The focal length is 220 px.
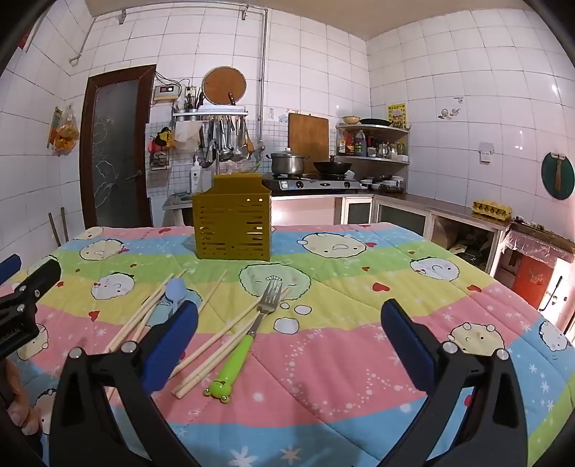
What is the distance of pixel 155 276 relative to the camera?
0.341 meters

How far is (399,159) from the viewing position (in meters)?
1.865

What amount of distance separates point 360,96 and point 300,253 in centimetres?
244.2

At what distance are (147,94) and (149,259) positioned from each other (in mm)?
1650

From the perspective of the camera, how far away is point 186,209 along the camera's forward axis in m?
1.247

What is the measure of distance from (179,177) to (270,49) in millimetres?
1454

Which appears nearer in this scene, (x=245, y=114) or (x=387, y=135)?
(x=245, y=114)

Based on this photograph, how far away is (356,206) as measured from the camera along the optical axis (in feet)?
5.446

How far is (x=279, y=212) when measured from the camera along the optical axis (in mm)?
1438

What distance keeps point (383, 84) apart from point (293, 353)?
8.959 feet

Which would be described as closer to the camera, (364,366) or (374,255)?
(364,366)

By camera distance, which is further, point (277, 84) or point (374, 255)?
point (277, 84)

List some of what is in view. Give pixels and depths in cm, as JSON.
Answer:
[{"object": "green frog handle", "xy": [232, 368], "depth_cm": 17.1}, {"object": "pastel cartoon quilt", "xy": [359, 287], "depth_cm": 31.7}, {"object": "blue spoon", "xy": [176, 289], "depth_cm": 29.2}, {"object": "pot", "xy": [288, 163], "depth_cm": 151.7}, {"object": "fork", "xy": [270, 298], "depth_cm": 29.5}]

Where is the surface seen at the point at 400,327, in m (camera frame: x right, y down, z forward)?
(0.048, 0.040, 0.081)

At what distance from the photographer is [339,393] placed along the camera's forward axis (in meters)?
0.150

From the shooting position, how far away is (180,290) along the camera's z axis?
29.3 cm

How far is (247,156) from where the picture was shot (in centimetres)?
168.5

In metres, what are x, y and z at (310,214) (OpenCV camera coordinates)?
(0.155, -0.147, 1.561)
